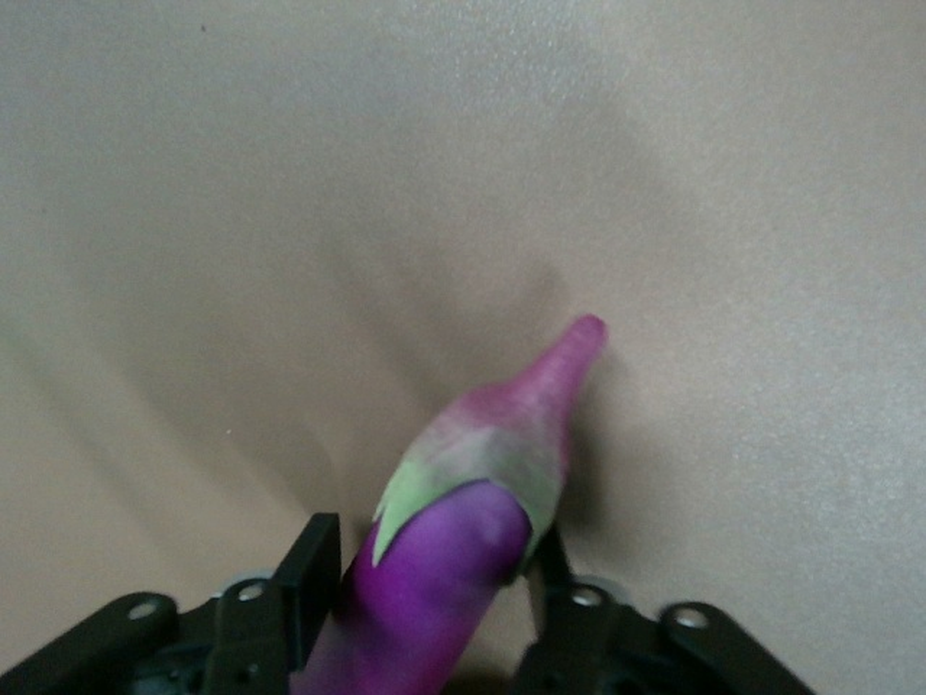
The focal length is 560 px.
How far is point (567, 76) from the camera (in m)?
0.129
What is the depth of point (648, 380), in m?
0.135
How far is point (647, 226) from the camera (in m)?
0.130
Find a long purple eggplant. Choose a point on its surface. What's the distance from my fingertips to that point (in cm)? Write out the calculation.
Where the fingertips would meet: pixel (432, 565), depth ≈ 16.4 cm
Long purple eggplant: pixel (468, 507), depth ≈ 11.9 cm
Forward = object depth − fingertip depth = 11.9 − 16.4 = -4.5 cm
Right of the fingertips ≈ 1.0 cm
Down from the fingertips ≈ -3.0 cm
Distance = √(forward² + right² + down²) = √((-4.5)² + 1.0² + (-3.0)²) = 5.5 cm
